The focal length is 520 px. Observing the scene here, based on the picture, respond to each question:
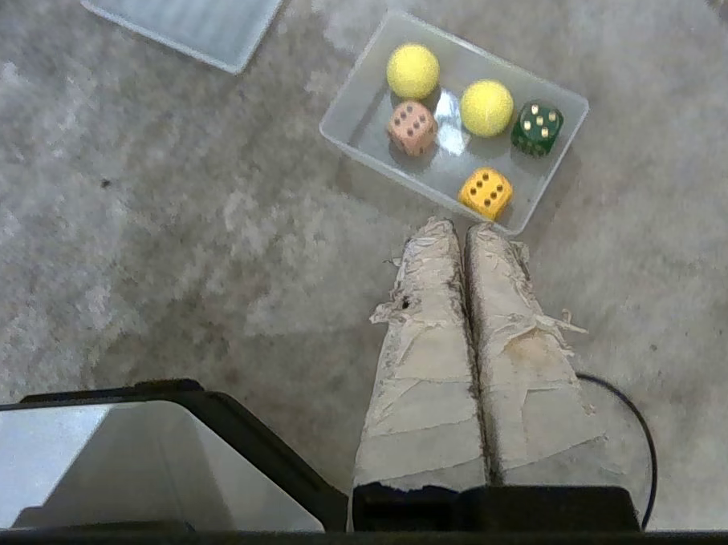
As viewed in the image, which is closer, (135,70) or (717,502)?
(717,502)

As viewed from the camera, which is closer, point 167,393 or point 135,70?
point 167,393

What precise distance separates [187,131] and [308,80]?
18.1cm

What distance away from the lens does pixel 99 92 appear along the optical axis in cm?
76.6

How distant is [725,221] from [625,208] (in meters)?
0.124

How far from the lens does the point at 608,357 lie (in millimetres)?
597

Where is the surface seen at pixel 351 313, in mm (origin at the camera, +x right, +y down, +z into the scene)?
(-16, 53, 656)

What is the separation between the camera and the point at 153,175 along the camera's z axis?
731mm

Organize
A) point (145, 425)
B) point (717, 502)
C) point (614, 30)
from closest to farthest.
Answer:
point (145, 425) → point (717, 502) → point (614, 30)

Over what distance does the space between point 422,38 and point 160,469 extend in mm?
538

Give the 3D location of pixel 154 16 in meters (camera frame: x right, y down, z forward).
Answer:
(-0.301, -0.370, 0.769)

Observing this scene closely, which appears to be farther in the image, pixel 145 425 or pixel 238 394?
pixel 238 394

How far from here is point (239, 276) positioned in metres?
0.688

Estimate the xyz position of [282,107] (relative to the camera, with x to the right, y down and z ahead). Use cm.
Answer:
(-11.1, -22.4, 71.2)

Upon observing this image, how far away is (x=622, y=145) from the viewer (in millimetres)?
627

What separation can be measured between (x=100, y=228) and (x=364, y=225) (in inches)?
14.33

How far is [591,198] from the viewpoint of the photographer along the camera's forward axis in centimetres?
62.5

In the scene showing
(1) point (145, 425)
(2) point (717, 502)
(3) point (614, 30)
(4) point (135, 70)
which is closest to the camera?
(1) point (145, 425)

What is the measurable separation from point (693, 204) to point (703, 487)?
34.3cm

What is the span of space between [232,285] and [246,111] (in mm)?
240

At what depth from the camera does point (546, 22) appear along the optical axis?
667 millimetres

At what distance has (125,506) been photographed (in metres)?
0.411

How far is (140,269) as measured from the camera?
71.4 cm
